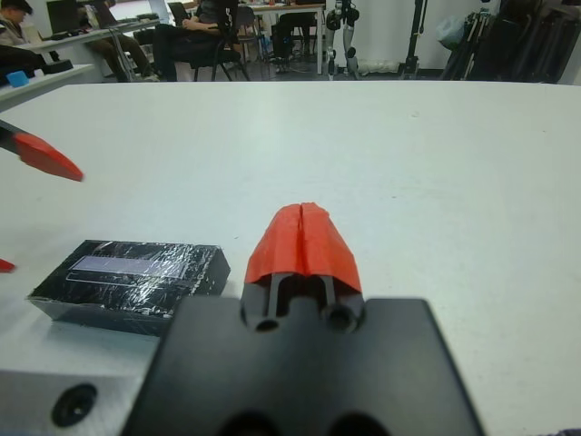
Depth comparison of pixel (547, 121) and the lid at (132, 266): the farther is pixel (547, 121).
The distance between the camera and pixel (396, 28) comes out to 111.2 inches.
The distance between the lens and pixel (176, 155) is 13.7 inches.
Between pixel (477, 157) and pixel (371, 71), the one that lies farther from the camera is pixel (371, 71).
The distance from pixel (15, 113) to the lid at (132, 266) is 27.7 inches.
In this image, the depth of pixel (200, 182) is roughly 11.7 inches.
In camera coordinates, pixel (15, 113) has a depth of 22.3 inches.
